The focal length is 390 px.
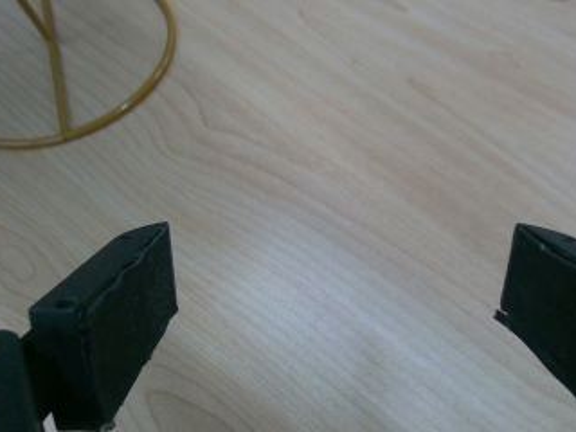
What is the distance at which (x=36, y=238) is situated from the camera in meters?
0.203

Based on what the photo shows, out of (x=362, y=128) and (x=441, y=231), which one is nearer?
(x=441, y=231)

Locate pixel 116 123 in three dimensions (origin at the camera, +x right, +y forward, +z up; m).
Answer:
(-0.100, 0.232, 0.054)

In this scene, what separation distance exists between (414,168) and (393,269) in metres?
0.061

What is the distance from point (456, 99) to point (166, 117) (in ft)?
0.576

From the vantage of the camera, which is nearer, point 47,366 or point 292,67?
point 47,366

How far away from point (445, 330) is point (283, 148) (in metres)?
0.127

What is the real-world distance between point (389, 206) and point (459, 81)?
0.102 metres

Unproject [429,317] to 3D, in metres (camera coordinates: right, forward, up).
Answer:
(0.067, 0.183, -0.048)

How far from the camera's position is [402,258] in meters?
0.196

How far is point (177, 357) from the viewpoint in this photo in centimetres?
17.8

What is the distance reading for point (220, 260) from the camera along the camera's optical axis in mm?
197

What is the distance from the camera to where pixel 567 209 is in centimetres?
20.5

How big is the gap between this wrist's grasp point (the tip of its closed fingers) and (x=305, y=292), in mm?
83

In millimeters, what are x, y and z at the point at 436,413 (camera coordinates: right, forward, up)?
(64, 166, -85)

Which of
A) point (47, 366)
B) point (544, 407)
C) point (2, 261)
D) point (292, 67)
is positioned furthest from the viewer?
point (292, 67)

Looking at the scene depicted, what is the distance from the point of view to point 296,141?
0.740ft

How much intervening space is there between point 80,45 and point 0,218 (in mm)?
124

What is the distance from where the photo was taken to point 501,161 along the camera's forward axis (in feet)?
0.715

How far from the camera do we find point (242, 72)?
247mm

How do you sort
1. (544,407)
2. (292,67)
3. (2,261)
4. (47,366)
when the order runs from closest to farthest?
(47,366)
(544,407)
(2,261)
(292,67)

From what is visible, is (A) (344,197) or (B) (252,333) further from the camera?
(A) (344,197)

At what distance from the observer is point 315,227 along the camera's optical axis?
203 mm

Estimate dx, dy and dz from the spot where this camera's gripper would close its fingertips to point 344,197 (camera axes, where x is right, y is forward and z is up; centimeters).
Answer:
(1.7, 9.8, 1.7)

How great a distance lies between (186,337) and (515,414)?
14.9cm

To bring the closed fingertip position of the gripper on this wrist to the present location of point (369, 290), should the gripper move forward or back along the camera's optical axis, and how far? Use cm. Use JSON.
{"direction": "forward", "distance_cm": 7.7}

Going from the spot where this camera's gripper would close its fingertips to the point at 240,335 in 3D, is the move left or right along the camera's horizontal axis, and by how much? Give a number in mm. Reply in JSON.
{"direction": "left", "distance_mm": 35}
